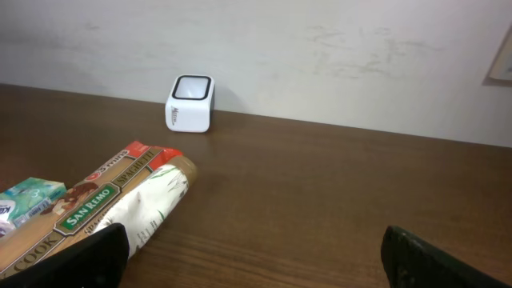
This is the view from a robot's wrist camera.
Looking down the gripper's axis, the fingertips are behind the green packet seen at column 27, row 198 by 15 cm.
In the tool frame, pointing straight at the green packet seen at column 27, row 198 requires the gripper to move down.
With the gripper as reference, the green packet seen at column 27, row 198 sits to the left.
